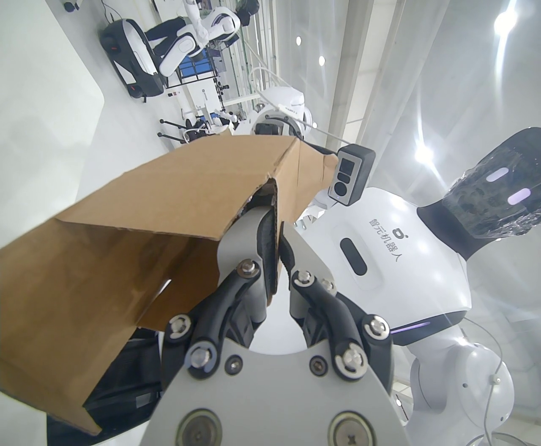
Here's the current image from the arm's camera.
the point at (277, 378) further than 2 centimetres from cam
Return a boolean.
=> True
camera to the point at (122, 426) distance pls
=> 50 centimetres
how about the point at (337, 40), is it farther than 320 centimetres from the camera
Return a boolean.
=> True
